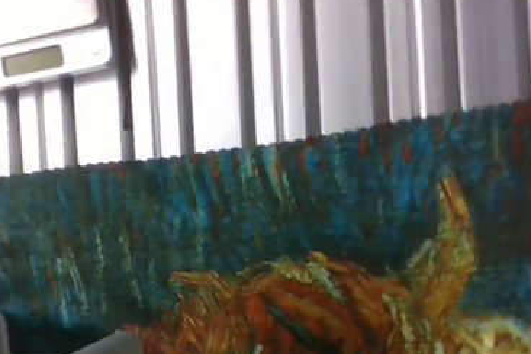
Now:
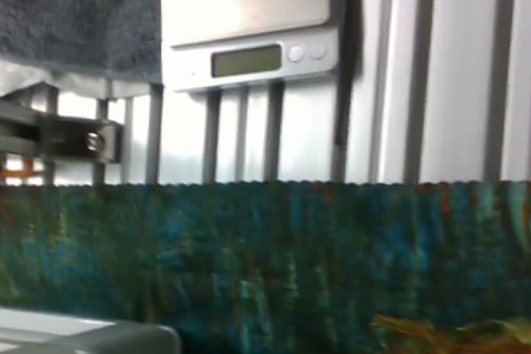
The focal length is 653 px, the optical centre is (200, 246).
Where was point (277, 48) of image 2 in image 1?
[58, 48]
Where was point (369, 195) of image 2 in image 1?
[154, 169]
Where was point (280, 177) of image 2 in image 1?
[80, 162]
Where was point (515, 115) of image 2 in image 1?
[260, 90]
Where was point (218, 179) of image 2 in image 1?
[25, 169]
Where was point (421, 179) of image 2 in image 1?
[195, 150]
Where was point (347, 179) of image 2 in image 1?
[137, 157]
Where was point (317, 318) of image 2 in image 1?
[123, 282]
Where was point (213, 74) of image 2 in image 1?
[6, 75]
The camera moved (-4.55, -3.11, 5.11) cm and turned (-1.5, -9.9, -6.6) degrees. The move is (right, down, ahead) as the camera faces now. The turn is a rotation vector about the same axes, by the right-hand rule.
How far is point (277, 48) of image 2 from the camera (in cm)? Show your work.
Same point in image 1: (58, 48)
Lens distortion: small
With the camera's turn undone = (58, 48) rotated by (1.5, 9.9, 6.6) degrees = (196, 25)
Parallax in x = 196 - 277 = -81 px
Pixels from centre = 196 - 200 = -4 px
Depth = (focal length × move right - pixels from centre × move ahead) / parallax = (653 × (-4.55) - (-4) × 5.11) / (-81) = (-2971.15 - (-20.44)) / (-81) = -2950.71 / (-81) = 36.4 cm
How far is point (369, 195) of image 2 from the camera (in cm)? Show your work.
Same point in image 1: (154, 169)
Lens distortion: small
With the camera's turn undone = (154, 169) rotated by (1.5, 9.9, 6.6) degrees = (277, 153)
Parallax in x = 277 - 369 = -92 px
Pixels from centre = 277 - 200 = 77 px
Depth = (focal length × move right - pixels from centre × move ahead) / parallax = (653 × (-4.55) - 77 × 5.11) / (-92) = (-2971.15 - 393.47) / (-92) = -3364.62 / (-92) = 36.6 cm
